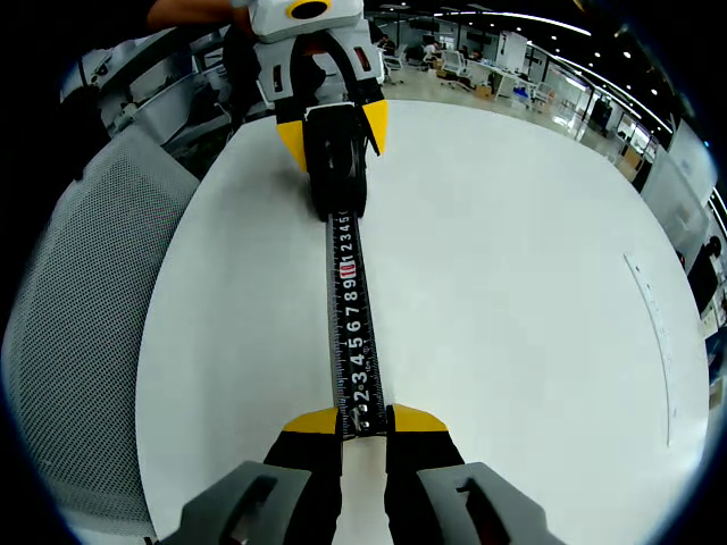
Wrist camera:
[request] Does the tape measure at 359,394 fit in 1cm of space side to side?
[reply] No.
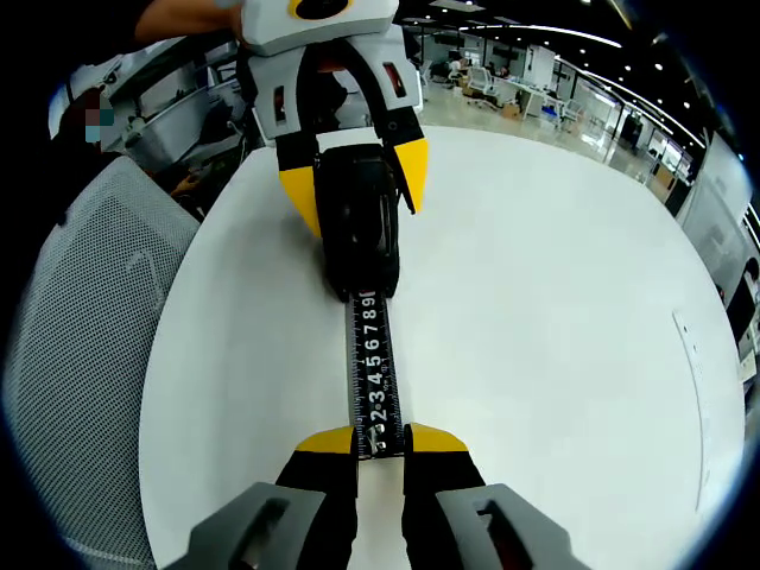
[request] Does the black tape measure at 378,424 fit in 1.1cm of space side to side?
[reply] No.
